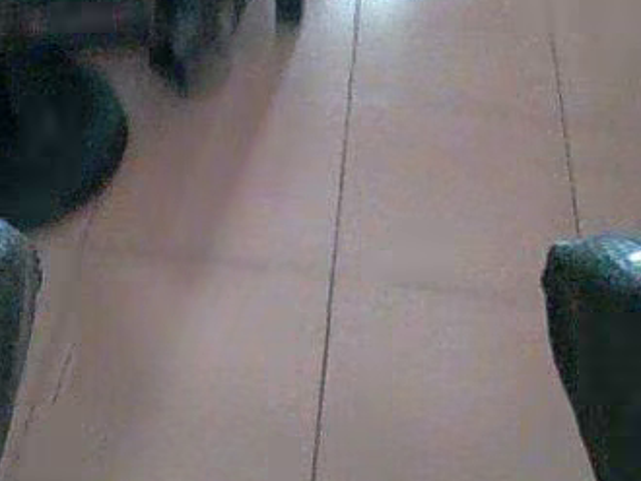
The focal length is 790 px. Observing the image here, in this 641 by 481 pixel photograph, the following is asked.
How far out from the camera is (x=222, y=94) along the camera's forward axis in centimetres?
104.7

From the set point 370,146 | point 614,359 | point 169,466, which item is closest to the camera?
point 614,359

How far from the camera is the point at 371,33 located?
1.137m

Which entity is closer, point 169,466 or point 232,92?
point 169,466

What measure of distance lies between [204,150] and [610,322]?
927mm

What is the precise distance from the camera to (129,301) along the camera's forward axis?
34.02 inches

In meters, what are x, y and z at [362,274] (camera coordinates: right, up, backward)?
(0.046, -0.038, -0.901)

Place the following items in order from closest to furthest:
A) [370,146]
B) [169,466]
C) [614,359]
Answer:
[614,359]
[169,466]
[370,146]

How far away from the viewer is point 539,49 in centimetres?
113.4

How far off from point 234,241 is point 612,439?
0.838 meters

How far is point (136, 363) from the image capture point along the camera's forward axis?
0.830 meters

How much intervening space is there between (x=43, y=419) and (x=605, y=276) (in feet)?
2.602

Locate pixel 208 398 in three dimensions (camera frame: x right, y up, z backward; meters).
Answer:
(-0.117, -0.165, -0.819)

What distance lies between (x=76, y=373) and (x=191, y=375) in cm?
12.1

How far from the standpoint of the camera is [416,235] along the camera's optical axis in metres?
0.934

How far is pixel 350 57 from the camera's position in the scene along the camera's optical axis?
3.620 feet

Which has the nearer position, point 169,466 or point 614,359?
point 614,359

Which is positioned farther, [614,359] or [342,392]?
[342,392]

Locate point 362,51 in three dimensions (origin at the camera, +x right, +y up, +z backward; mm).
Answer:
(57, 265, -1113)

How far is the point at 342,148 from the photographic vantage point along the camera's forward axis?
3.294 ft

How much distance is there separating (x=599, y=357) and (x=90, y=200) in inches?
35.23

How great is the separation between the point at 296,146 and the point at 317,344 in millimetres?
274

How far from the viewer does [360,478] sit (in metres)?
0.789
